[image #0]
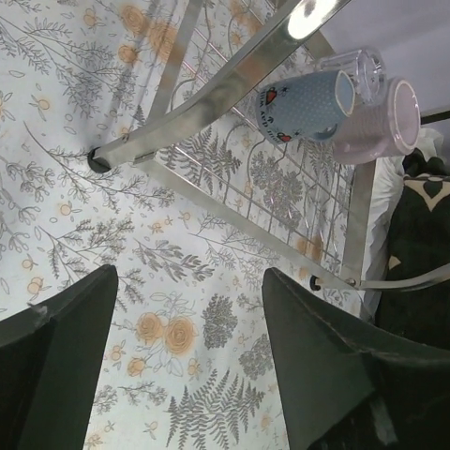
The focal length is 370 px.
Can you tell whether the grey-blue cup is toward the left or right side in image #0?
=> Right
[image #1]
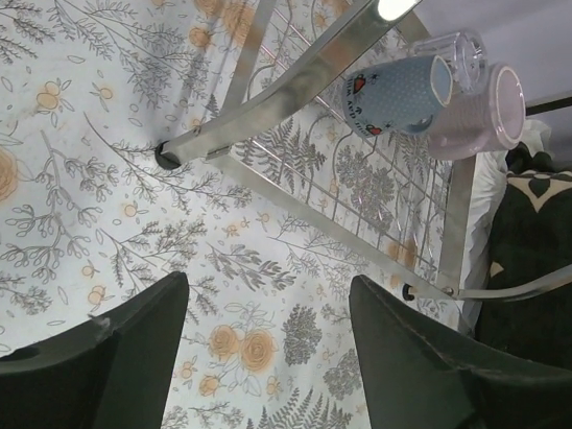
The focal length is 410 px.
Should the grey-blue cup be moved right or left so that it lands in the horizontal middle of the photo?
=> Left
